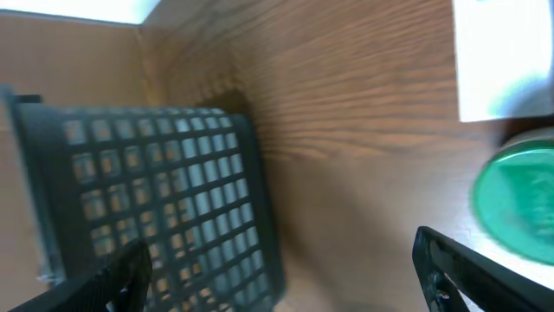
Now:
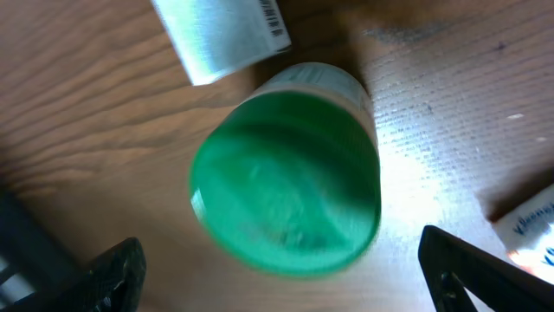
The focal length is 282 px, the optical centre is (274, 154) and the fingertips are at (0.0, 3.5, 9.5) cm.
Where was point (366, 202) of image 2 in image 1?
out of view
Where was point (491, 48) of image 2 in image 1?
out of view
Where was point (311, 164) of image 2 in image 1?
out of view
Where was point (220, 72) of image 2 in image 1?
[495, 116]
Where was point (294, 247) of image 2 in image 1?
[541, 238]
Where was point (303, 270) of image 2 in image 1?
[540, 258]
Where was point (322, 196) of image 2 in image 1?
out of view
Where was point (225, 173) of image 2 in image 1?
[512, 176]
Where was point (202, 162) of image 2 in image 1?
[494, 165]
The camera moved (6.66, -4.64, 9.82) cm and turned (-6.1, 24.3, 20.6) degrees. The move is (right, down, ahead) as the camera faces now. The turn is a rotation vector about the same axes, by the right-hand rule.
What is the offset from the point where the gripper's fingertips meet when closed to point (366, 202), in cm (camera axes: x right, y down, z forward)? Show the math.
Match in image 1: out of view, so can't triangulate
Depth by eye ≈ 8.4 cm
Right of the camera = (x - centre x) * depth / focal length = (366 - 274) * 8.4 / 282 = 2.7 cm
Down from the camera = (y - centre y) * depth / focal length = (202 - 154) * 8.4 / 282 = 1.4 cm
From the fingertips = (right, down, depth) - fingertips = (2.7, 1.4, 8.4) - (0.0, 3.5, 9.5) = (2.7, -2.1, -1.1) cm
Would closing now pinch that exact spot? no
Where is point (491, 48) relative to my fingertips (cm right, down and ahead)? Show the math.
Match in image 1: out of view, so can't triangulate
Depth by eye ≈ 12.6 cm
Right of the camera = (x - centre x) * depth / focal length = (491 - 274) * 12.6 / 282 = 9.7 cm
Down from the camera = (y - centre y) * depth / focal length = (48 - 154) * 12.6 / 282 = -4.7 cm
From the fingertips = (right, down, depth) - fingertips = (9.7, -4.7, 12.6) - (0.0, 3.5, 9.5) = (9.7, -8.2, 3.1) cm
Would closing now pinch that exact spot? no
